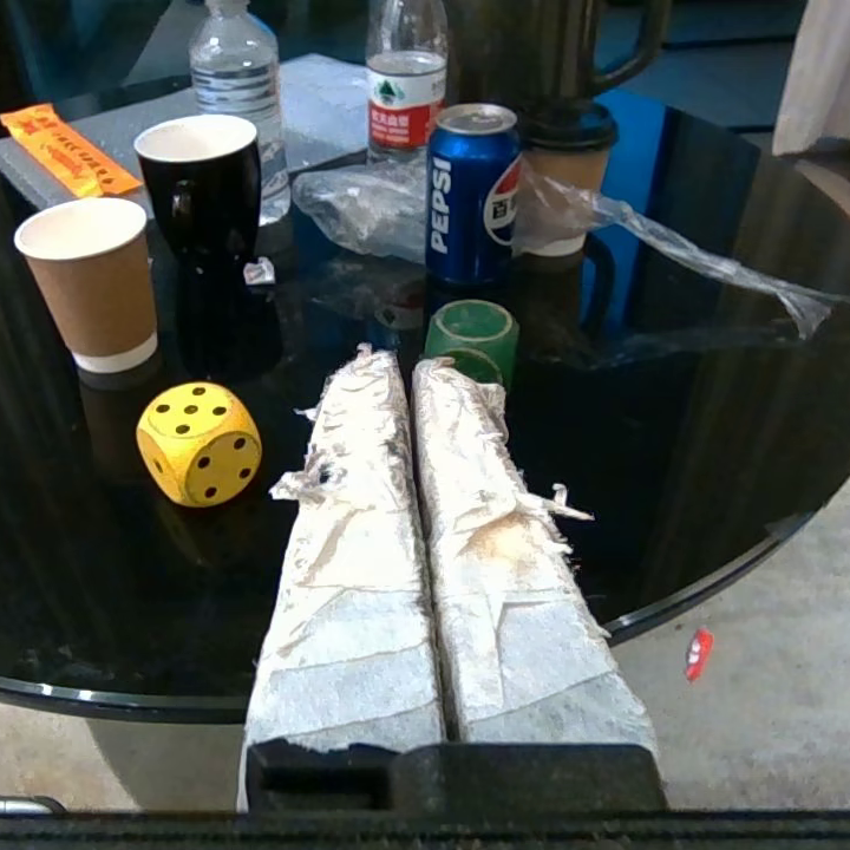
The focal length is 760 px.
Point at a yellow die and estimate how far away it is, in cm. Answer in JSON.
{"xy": [197, 432], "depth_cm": 38.3}
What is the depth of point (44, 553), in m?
0.393
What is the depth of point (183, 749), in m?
0.765
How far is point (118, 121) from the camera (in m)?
0.876
